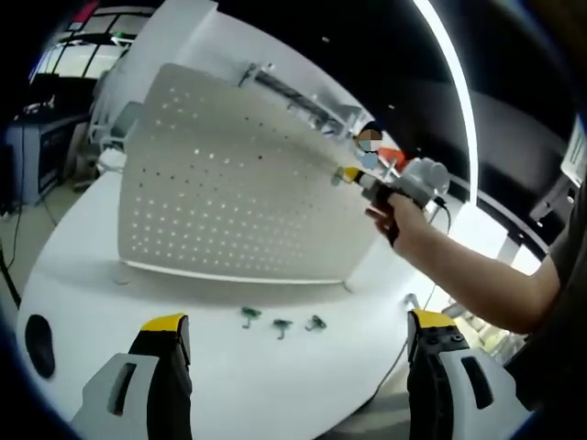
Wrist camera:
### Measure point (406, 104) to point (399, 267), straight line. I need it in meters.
2.572 m

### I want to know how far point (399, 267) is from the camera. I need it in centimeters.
128.7 cm

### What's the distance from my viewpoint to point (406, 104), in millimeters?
2244 mm

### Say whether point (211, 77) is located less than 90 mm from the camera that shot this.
No

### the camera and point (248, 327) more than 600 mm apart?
No

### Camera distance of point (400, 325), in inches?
22.7 in

